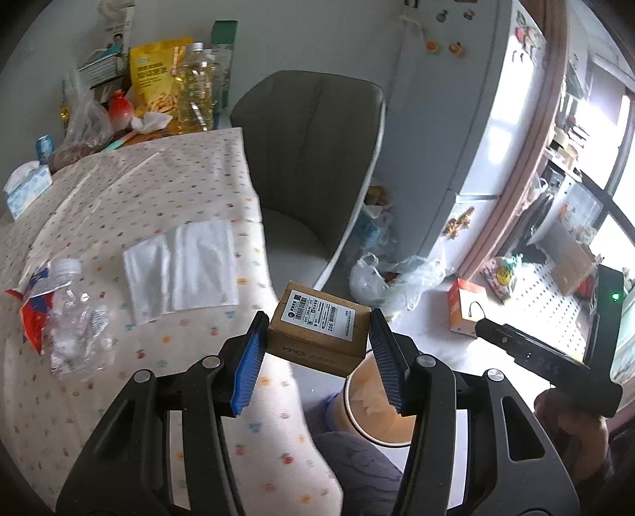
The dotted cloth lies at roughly 26 centimetres from the camera.
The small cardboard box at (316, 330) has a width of 4 centimetres.
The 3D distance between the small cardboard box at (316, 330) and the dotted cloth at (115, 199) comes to 35 centimetres.
